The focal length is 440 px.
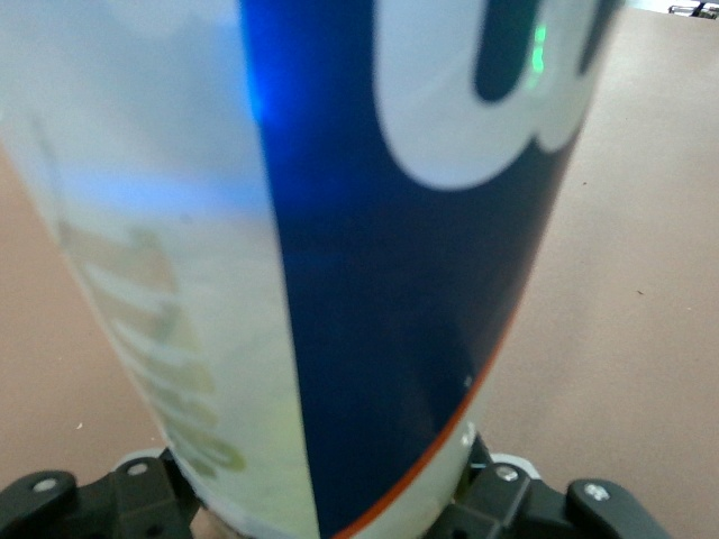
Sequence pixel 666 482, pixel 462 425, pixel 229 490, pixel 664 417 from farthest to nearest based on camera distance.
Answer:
1. pixel 664 417
2. pixel 666 482
3. pixel 462 425
4. pixel 229 490

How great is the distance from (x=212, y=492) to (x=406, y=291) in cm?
5.5

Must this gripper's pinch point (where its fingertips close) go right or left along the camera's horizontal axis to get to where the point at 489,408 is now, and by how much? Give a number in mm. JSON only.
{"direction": "right", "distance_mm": 70}

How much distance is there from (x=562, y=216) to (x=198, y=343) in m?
0.319

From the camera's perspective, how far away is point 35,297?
0.806 ft

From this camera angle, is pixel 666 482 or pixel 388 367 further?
pixel 666 482

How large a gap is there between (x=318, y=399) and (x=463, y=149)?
0.041m

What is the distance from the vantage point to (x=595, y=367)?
8.83 inches

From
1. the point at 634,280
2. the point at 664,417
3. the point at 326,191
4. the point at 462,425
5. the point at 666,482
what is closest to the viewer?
the point at 326,191

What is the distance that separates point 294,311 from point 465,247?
27mm

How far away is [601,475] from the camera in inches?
7.24

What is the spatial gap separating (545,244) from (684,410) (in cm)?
13.0

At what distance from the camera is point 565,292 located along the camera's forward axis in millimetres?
265

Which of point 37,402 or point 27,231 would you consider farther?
point 27,231

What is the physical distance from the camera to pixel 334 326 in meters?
0.061

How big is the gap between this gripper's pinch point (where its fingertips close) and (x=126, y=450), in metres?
0.093

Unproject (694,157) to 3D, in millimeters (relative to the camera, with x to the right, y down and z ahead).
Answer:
(310, -109, 403)

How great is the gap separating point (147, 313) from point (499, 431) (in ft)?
0.577

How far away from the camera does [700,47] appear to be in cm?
67.3

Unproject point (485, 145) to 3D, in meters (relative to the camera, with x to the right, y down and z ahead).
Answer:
(0.017, -0.018, 0.061)

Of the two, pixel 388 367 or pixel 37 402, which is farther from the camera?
pixel 37 402

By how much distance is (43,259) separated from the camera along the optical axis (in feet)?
0.882

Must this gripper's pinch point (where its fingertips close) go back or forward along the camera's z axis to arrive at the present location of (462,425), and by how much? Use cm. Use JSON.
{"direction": "back", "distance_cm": 4.0}

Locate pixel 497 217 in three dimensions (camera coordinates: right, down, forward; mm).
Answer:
(21, -9, 68)

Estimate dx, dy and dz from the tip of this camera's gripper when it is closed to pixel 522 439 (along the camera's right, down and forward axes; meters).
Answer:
(0.082, 0.012, 0.030)

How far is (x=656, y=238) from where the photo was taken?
308 millimetres

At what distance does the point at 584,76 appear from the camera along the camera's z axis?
0.082m
